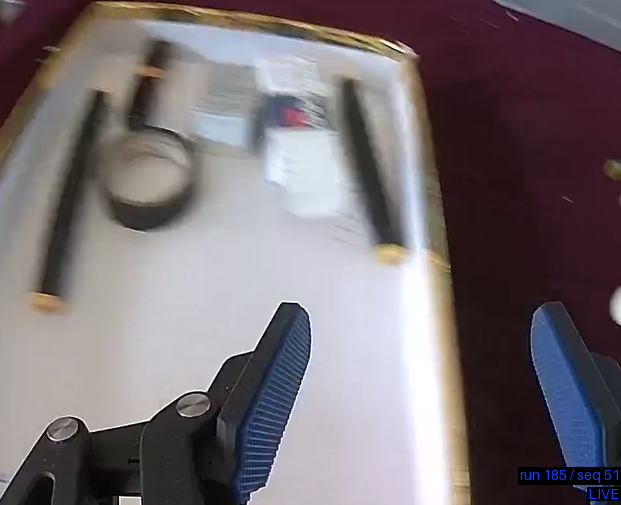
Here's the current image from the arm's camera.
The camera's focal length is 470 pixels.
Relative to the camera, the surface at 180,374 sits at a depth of 21 cm.
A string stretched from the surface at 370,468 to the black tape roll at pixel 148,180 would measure 19 cm.
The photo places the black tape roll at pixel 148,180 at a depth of 26 cm.
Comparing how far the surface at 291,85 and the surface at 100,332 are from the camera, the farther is the surface at 291,85.
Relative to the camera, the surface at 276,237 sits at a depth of 25 cm.
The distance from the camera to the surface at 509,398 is 23 cm.
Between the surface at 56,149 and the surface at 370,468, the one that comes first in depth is the surface at 370,468.
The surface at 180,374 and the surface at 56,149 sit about 16 cm from each other.
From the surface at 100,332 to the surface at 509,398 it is 21 cm.
